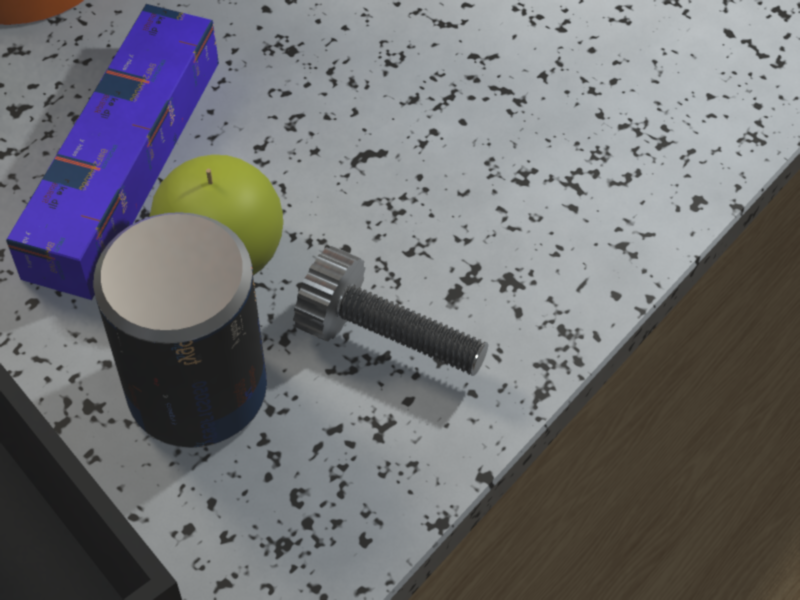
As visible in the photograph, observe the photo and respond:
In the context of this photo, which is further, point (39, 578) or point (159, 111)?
point (159, 111)

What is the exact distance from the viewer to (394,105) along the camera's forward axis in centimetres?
88.7

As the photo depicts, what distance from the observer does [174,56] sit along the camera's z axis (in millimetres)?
856

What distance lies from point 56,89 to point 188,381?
0.279m

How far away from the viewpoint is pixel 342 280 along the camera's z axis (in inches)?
30.03

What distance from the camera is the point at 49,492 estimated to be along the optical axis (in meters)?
0.703

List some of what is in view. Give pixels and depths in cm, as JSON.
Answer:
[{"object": "can", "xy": [183, 328], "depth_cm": 66.7}]

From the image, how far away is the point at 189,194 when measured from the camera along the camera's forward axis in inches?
30.17

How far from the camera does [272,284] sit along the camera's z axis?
32.04 inches

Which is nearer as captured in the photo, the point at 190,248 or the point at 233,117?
the point at 190,248

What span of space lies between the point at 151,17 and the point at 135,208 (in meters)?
0.123

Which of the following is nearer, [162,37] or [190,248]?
[190,248]

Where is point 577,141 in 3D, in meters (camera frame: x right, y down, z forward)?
(0.106, -0.094, 0.872)

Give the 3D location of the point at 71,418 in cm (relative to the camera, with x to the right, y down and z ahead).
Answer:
(-17.1, 6.2, 76.6)

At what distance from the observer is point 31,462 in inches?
27.31

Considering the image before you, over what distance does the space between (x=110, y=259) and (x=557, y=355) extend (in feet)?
0.812

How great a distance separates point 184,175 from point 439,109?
7.23 inches

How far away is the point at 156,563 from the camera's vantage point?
59.2 cm
